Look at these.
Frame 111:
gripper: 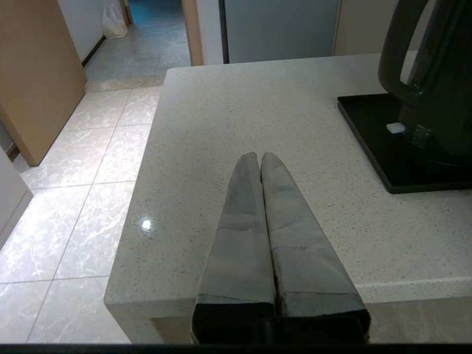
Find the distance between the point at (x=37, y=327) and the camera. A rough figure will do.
4 ft.
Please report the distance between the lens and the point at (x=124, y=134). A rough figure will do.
7 ft.
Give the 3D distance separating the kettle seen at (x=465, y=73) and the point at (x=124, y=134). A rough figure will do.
7 ft.
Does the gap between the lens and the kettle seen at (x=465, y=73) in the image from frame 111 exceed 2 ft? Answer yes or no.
No.
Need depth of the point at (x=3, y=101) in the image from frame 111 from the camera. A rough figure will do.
6 ft.
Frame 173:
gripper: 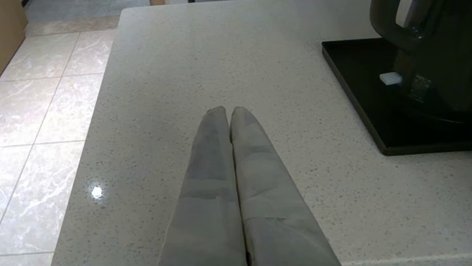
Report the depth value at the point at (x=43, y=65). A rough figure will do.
8 ft.
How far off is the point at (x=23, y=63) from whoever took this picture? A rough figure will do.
8 ft.
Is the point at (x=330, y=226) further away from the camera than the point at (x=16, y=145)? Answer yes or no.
No.
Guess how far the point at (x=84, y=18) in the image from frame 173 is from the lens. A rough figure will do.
10 ft.
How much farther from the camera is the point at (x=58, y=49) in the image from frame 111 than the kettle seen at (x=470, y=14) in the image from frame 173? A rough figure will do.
7 ft.
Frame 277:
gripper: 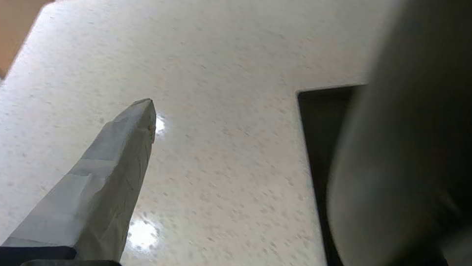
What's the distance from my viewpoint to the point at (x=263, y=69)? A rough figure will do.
1 ft.
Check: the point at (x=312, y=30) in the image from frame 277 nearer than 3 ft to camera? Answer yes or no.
Yes.
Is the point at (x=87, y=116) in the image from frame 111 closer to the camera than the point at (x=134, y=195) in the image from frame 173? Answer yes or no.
No.
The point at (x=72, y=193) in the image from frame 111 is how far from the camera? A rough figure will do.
6 ft.
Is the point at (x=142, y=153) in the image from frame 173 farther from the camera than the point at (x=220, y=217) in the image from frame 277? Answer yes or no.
Yes.
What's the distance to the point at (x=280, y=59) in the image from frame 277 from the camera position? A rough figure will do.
1 ft.
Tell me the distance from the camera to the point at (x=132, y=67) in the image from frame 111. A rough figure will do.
11 ft.
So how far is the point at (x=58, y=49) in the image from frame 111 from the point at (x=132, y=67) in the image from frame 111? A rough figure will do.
3 ft.
